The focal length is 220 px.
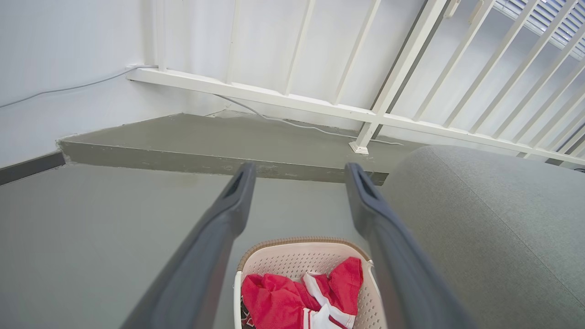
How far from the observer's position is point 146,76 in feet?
2.105

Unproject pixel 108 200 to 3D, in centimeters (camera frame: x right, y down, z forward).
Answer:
(-47.8, 11.2, 56.6)

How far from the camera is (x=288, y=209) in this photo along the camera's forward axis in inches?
27.98

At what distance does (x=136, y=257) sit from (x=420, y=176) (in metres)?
0.718

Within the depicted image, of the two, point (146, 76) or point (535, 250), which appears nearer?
point (535, 250)

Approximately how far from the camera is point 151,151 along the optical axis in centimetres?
64.8

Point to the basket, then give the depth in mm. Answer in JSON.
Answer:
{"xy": [296, 258], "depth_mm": 482}

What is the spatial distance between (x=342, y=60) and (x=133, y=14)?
2.480 ft

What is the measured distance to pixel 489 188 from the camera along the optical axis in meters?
0.480

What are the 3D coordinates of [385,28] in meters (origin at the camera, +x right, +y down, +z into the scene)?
(0.380, -0.526, 0.892)

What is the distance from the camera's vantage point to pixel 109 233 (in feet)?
1.647

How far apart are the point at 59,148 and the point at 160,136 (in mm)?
256

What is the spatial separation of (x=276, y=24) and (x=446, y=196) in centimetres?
81.5

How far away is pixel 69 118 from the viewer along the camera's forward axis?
564mm

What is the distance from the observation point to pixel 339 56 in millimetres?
959

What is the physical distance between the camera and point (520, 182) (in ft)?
1.657

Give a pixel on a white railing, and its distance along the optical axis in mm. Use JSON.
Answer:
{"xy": [402, 68], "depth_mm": 794}

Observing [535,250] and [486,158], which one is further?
[486,158]
